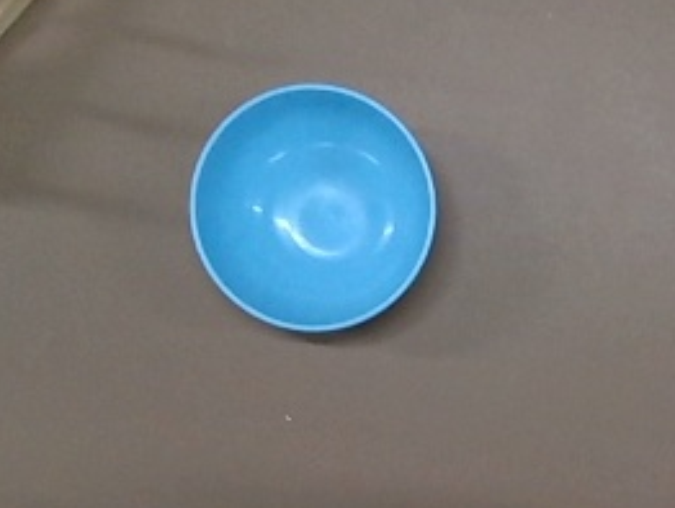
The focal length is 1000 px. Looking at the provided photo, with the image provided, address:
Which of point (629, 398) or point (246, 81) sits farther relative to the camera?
point (246, 81)

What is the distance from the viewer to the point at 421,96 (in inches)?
23.77

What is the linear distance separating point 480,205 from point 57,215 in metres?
0.25

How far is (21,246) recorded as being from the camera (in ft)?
2.12

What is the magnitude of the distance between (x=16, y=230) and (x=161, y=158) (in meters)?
0.10

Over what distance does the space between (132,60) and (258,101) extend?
0.352 feet

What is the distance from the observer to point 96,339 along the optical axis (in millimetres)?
636

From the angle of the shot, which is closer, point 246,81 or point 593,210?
point 593,210

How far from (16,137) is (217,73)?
126mm

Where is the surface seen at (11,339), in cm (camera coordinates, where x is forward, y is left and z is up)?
(64.6, 19.2, -5.3)

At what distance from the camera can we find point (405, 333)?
600 mm

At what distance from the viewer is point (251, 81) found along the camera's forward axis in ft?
2.05

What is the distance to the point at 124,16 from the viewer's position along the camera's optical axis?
2.098ft

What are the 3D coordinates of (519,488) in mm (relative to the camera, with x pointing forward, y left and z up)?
(584, -108, -141)

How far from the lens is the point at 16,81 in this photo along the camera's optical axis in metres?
0.65

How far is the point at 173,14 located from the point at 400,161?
16.7 cm

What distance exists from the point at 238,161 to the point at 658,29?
0.26m

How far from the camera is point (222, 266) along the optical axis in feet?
1.91

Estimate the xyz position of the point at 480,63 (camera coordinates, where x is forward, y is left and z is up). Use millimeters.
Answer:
(598, -85, 112)

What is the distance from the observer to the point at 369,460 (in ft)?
1.97

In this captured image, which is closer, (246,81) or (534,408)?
(534,408)
